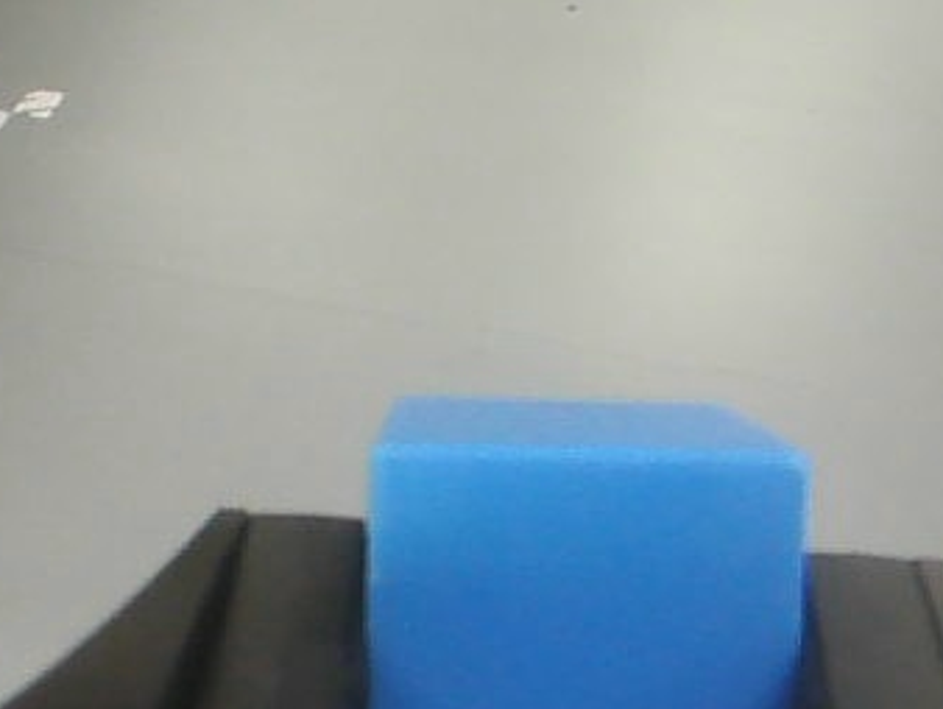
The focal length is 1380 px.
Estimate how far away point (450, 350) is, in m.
1.57
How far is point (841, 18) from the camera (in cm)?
236.9
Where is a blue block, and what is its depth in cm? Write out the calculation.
Position in the image: (587, 587)
Opposite edges: (368, 639), (798, 644)
Size in the image = sqrt((798 - 368)^2 + (644 - 639)^2) = 430 px
Real size ≈ 3.6 cm
Distance = focal length * real size / size in the image = 1380 * 3.6 / 430 = 11.6 cm
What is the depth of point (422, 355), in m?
1.56
